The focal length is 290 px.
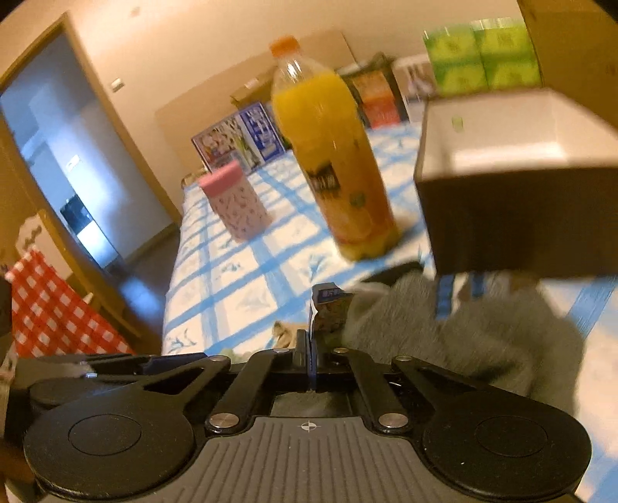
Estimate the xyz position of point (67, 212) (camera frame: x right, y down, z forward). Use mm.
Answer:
(-2654, -586, 2299)

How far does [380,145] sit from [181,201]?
1443 mm

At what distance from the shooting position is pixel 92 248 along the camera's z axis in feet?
8.426

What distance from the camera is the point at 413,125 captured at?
2.279 ft

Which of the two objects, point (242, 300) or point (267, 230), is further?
point (267, 230)

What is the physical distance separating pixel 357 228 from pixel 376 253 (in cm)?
4.2

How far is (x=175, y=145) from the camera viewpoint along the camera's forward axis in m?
1.491

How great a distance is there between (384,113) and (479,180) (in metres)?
0.725

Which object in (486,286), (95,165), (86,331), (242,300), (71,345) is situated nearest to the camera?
(486,286)

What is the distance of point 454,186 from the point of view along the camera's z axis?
0.616 ft

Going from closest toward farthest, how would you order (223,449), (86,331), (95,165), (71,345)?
(223,449) < (71,345) < (86,331) < (95,165)

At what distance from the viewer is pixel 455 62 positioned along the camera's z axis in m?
0.463

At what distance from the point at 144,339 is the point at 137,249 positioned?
1.601m

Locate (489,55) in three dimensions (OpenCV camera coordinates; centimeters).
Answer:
(37.8, -44.1, 39.4)

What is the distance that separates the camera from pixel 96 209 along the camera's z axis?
2.397 m

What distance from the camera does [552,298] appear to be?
18.6 cm

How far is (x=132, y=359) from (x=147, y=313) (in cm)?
191.3

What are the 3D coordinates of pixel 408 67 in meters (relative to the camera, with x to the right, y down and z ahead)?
(0.255, -0.508, 0.579)

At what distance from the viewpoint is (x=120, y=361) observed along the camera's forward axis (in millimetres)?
167

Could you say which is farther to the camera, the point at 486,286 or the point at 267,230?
the point at 267,230

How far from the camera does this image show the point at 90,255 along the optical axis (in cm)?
256.1

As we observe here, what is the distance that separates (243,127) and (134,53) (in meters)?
1.218

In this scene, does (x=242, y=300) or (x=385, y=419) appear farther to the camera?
(x=242, y=300)
